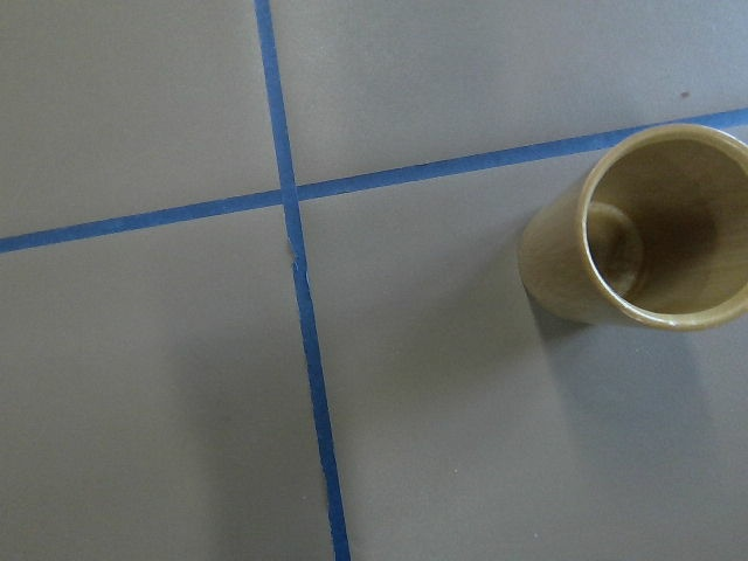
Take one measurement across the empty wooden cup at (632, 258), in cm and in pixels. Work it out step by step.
Actual size ≈ 7.7 cm
Edge pixels: (632, 136), (632, 325)
Size in the image = 325 - 136 = 189 px
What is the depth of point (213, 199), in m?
0.36
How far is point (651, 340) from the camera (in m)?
0.34
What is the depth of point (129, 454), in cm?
35.7
